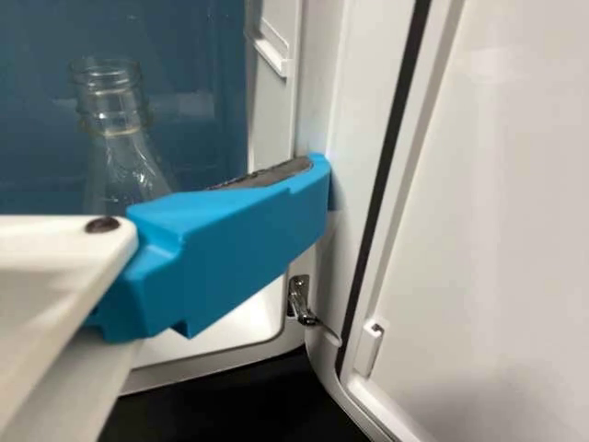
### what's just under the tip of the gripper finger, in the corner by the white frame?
a small shiny metal fitting

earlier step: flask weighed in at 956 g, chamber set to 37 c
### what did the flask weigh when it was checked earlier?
956 g

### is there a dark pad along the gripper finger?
yes, there is

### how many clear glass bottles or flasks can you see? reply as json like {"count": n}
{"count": 1}

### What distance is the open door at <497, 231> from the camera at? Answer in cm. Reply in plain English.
Roughly 13.1 cm.

